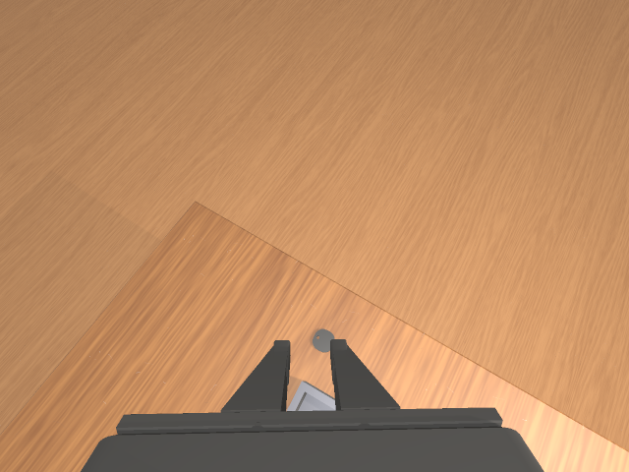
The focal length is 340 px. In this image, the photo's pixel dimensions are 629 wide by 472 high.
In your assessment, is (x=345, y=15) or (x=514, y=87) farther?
(x=345, y=15)

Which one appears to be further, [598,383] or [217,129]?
[217,129]

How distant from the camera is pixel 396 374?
0.412 m

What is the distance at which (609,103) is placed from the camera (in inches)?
65.60

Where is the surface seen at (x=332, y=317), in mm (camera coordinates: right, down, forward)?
(24, 106, 444)

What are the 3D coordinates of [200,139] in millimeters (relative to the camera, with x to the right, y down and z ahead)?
(-583, -493, 1734)

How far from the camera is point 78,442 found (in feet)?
1.325

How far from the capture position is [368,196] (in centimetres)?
154.3

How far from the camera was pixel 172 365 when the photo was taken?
43.2cm

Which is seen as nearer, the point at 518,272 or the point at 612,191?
the point at 518,272

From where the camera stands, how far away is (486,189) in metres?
1.521

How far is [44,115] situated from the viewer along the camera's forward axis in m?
1.866

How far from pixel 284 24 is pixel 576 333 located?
2148 mm

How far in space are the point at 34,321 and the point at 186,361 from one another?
4.599 ft

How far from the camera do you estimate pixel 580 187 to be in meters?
1.497

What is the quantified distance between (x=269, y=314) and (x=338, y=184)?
3.905 feet

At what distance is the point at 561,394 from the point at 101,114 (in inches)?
96.00
